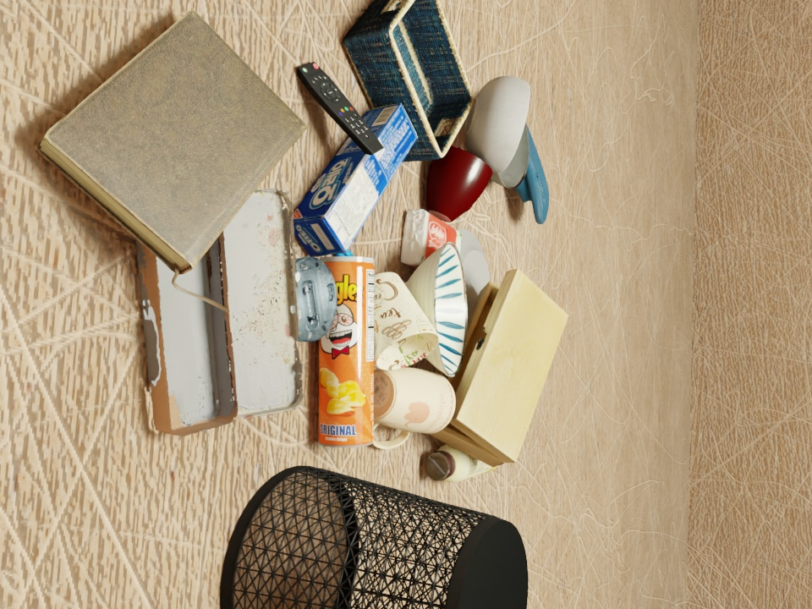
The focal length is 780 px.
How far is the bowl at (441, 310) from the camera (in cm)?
102.5
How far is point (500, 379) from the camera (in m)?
1.042
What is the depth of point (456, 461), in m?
1.116
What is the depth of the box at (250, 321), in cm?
71.3
